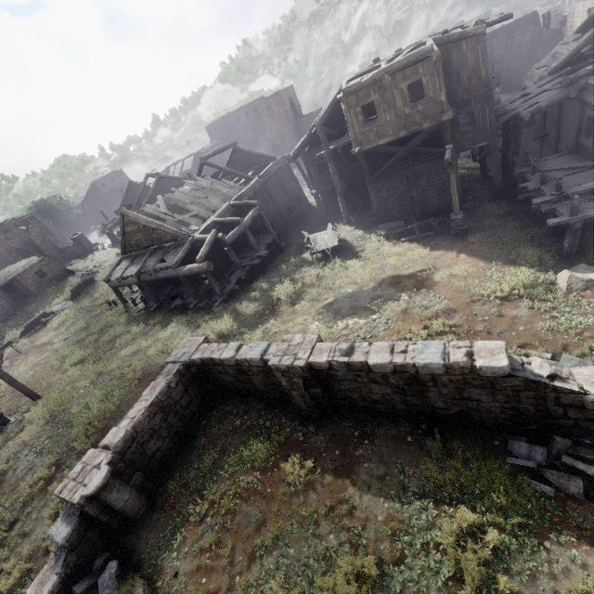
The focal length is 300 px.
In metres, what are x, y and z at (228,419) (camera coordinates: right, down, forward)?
(-2.49, 4.45, 10.83)

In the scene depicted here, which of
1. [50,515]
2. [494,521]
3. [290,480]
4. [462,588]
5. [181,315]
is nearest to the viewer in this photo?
[462,588]

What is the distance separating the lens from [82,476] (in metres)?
8.30

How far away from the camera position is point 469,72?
15484 mm

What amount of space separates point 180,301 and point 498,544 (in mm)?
19540

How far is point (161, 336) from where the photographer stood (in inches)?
658

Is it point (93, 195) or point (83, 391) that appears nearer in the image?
point (83, 391)

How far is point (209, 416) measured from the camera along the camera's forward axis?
444 inches

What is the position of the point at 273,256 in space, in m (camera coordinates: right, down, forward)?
(-1.88, -3.20, 23.55)

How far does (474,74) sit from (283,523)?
21.2 metres

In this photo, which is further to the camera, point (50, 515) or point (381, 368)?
point (50, 515)

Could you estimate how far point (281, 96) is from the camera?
43094 millimetres

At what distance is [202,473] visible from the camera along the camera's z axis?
30.5 ft

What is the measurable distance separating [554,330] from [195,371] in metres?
12.2

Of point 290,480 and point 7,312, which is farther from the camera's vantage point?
point 7,312

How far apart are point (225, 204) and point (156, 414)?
16588 mm

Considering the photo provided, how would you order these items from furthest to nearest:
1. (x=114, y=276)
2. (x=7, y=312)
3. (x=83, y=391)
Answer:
1. (x=7, y=312)
2. (x=114, y=276)
3. (x=83, y=391)

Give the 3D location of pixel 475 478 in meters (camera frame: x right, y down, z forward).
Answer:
(4.16, 4.23, 6.92)

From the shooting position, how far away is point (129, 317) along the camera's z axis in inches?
867

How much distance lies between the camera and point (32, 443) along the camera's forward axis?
12469 mm

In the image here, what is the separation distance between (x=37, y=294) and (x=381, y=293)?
34.4 metres

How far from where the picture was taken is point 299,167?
30.6 metres

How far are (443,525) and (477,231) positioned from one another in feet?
48.1
